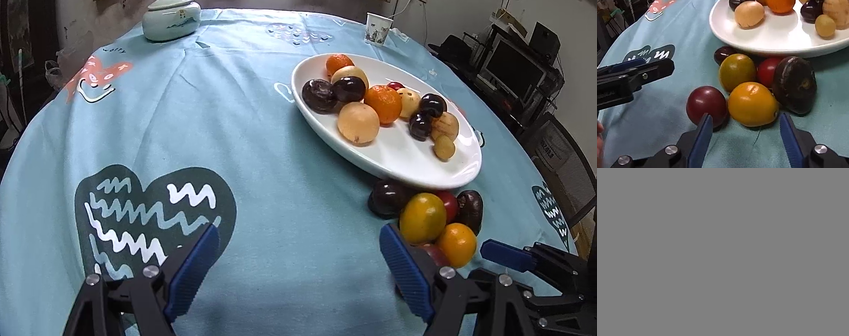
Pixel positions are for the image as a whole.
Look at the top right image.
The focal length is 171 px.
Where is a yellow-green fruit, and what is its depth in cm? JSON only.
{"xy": [736, 71], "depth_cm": 15.7}
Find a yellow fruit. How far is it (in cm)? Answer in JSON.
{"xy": [752, 104], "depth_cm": 13.0}
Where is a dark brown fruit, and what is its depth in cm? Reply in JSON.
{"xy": [794, 84], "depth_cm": 13.2}
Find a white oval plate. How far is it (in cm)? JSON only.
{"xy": [776, 37], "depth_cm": 21.4}
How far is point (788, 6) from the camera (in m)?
0.230
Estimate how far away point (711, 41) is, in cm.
25.9
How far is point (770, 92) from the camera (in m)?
0.141
